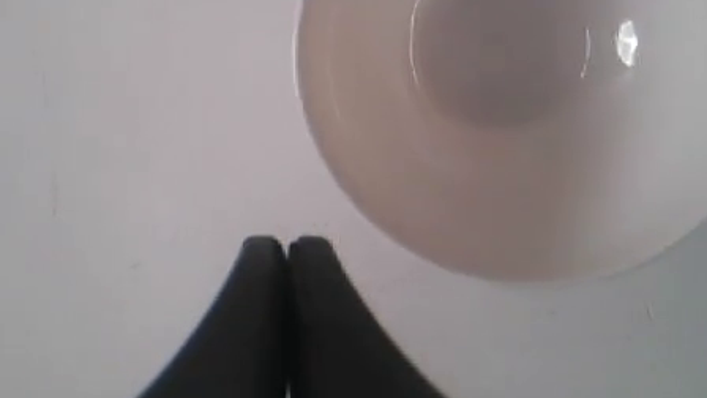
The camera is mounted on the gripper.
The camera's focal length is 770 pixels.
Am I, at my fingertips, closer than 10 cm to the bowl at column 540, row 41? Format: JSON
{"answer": false}

